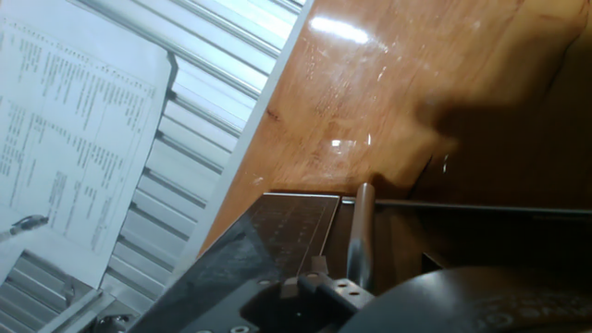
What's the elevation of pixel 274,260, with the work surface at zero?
Around 19.2cm
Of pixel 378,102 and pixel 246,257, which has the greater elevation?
Pixel 246,257
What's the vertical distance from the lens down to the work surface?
Around 41.0cm
